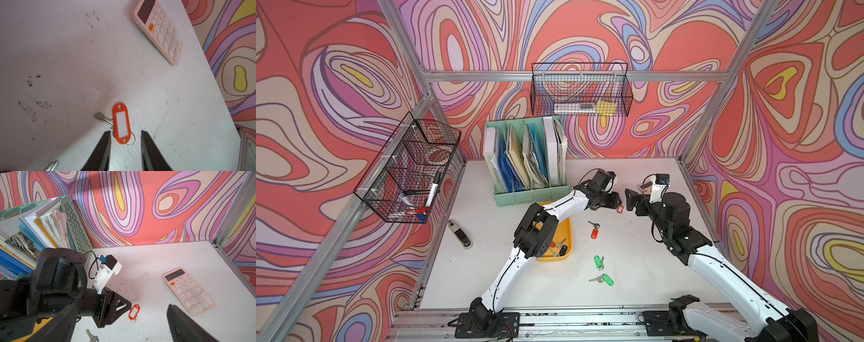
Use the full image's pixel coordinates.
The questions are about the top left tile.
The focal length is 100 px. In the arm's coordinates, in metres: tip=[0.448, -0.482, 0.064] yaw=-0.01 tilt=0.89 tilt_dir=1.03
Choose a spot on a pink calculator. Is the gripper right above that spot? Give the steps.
Pink calculator: at (161, 28)
Going straight down, the gripper lands at: (106, 129)
Gap right in the picture ≈ 0.102 m
Gap up in the picture ≈ 0.175 m
Picture right, in the arm's axes = (cos(yaw), sin(yaw)) = (cos(-0.01), sin(-0.01)) = (1.000, -0.010)
Picture up, in the arm's axes = (-sin(yaw), cos(yaw)) = (0.010, 1.000)
Move = gap right * picture right + gap up * picture up = 0.102 * (1.000, -0.010) + 0.175 * (0.010, 1.000) = (0.104, 0.174) m
New position = tip + move = (0.448, -0.482) + (0.104, 0.174) = (0.552, -0.308) m
Length of the move = sqrt(0.104^2 + 0.174^2) = 0.203 m
Lined up (within 0.02 m)? 0.203 >= 0.02, so no
